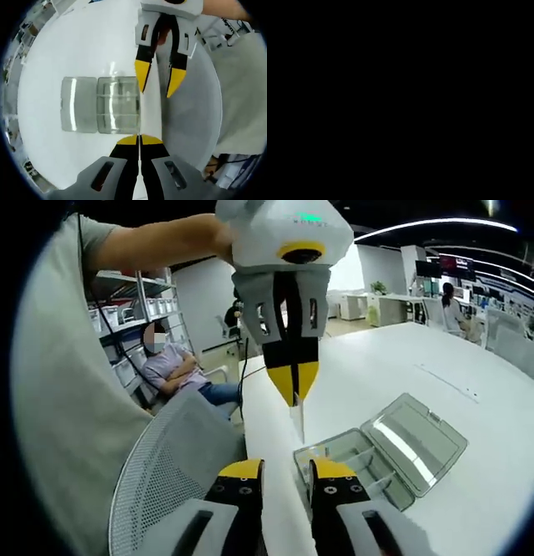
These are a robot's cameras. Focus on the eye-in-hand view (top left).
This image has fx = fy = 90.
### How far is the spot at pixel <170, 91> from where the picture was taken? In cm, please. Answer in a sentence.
The image puts the spot at pixel <170, 91> at a depth of 12.3 cm.

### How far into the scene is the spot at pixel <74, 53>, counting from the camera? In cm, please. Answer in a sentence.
The spot at pixel <74, 53> sits 28.2 cm from the camera.

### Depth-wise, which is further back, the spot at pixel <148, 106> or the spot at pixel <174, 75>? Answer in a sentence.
Of the spot at pixel <148, 106> and the spot at pixel <174, 75>, the one sitting further away is the spot at pixel <148, 106>.

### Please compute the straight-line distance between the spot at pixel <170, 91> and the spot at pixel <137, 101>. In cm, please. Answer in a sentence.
The segment joining the spot at pixel <170, 91> and the spot at pixel <137, 101> has a length of 16.9 cm.

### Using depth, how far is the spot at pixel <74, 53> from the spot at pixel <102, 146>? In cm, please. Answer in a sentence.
Measured point to point, the spot at pixel <74, 53> and the spot at pixel <102, 146> are 39.3 cm apart.

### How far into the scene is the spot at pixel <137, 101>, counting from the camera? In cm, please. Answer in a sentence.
In this image, the depth of the spot at pixel <137, 101> is roughly 28.4 cm.

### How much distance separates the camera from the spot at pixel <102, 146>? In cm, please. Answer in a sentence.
The spot at pixel <102, 146> is at a depth of 25.5 cm.

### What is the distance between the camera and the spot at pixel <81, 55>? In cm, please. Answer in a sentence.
The distance from the camera to the spot at pixel <81, 55> is 28.4 cm.

